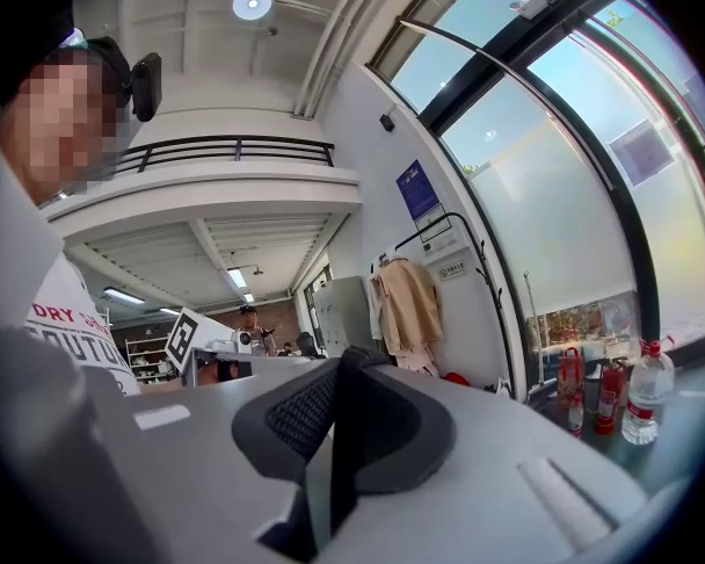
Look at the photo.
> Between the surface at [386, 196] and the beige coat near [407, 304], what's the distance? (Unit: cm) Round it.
115 centimeters or so.
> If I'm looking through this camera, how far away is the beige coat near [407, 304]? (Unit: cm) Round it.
Roughly 134 centimeters.
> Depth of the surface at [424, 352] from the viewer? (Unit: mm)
It's about 1534 millimeters away.
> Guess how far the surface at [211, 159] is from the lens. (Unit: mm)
I'd say 1540 millimeters.
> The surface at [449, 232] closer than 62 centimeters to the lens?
no
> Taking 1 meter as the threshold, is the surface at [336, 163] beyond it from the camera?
yes
